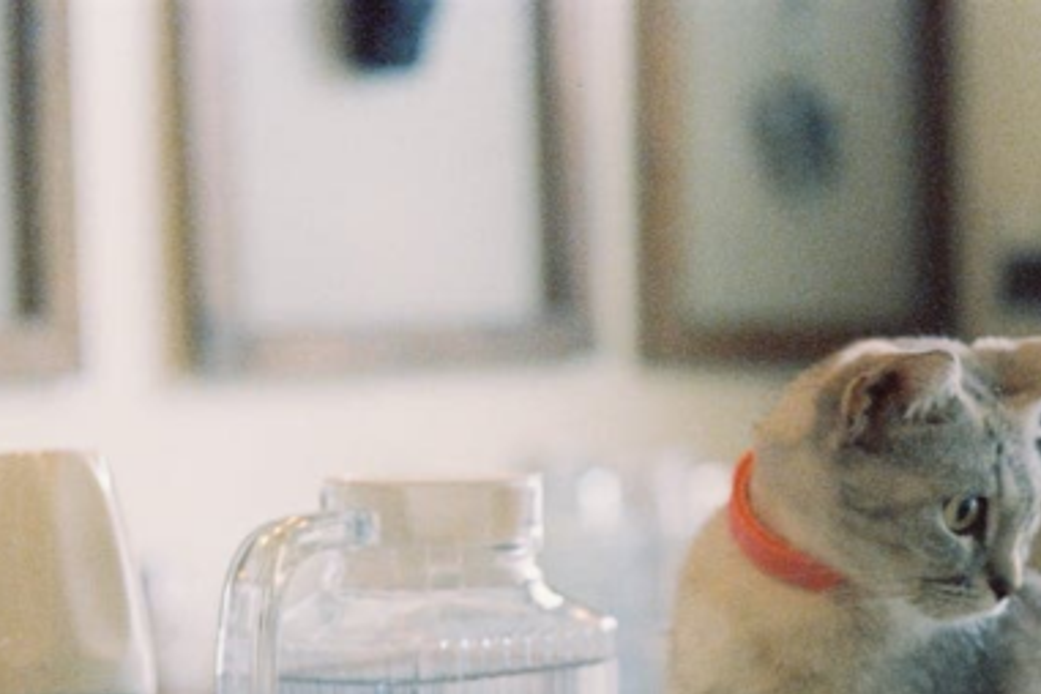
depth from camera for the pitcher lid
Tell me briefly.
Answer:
Maybe 1.27 m.
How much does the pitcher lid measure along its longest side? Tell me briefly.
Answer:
0.08 m or so.
